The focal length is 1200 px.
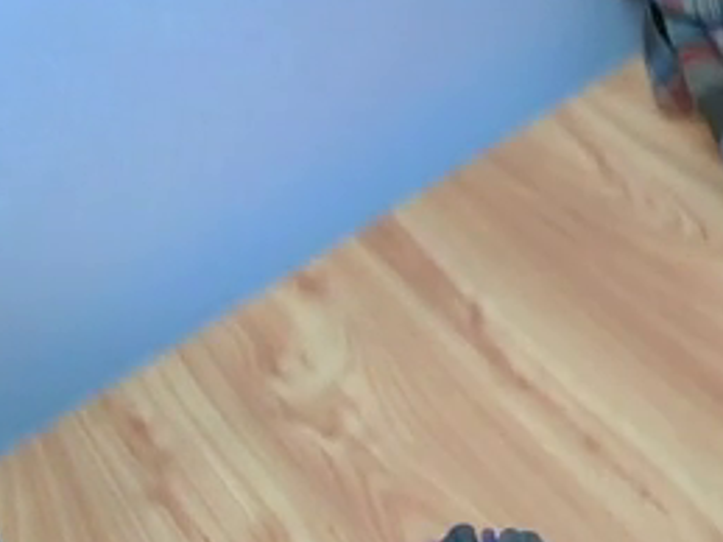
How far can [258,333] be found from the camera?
2.192 feet

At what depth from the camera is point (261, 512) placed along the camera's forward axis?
22.48 inches

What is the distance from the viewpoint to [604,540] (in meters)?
0.493

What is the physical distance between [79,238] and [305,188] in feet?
0.433

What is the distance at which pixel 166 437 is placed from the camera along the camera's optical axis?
2.078 ft

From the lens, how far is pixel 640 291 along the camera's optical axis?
0.591m

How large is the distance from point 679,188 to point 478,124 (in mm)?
167

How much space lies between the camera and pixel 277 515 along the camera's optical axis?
0.567 m

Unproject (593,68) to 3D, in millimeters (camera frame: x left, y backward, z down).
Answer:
(-153, -787, -131)

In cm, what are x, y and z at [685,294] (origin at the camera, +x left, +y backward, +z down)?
(-16.1, -58.1, 1.1)

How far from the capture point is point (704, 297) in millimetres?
574

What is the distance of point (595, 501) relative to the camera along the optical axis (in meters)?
0.509

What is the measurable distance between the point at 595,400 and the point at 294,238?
0.254 m

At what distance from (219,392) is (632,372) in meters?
0.219

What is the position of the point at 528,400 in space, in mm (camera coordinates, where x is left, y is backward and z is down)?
(-81, -565, 62)

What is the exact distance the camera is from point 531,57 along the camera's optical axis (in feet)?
2.497
